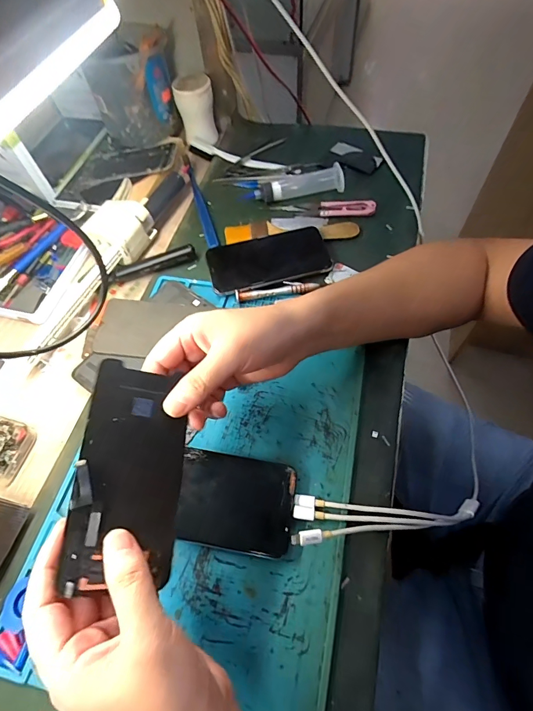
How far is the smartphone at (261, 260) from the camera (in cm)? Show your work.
Opposite edges: (209, 273), (327, 248)
True size across the line of sight ≈ 14.4 cm
Size in pixels = √((327 - 209)² + (273 - 248)²) = 121 px
Focal length ≈ 380 px
Distance = focal length · true size / size in pixels = 380 · 14.4 / 121 = 45.2 cm
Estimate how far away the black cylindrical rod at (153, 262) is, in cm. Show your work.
Opposite edges: (109, 278), (195, 251)
True size across the line of sight ≈ 11.0 cm
Size in pixels = √((195 - 109)² + (278 - 251)²) = 90 px
Distance = focal length · true size / size in pixels = 380 · 11.0 / 90 = 46.4 cm
